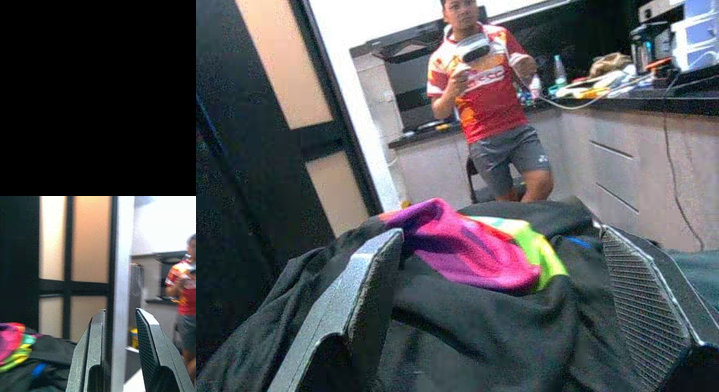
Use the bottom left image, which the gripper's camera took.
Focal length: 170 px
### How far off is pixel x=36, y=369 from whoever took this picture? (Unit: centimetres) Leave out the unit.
22.0

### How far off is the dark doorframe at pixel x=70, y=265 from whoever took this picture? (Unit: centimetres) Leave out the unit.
91.3

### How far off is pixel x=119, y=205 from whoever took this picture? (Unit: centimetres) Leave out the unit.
108.9

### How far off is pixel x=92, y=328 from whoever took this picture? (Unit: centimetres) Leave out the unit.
8.5

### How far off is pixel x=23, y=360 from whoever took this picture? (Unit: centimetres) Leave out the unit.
22.8

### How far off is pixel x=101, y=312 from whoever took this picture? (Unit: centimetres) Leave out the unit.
10.1

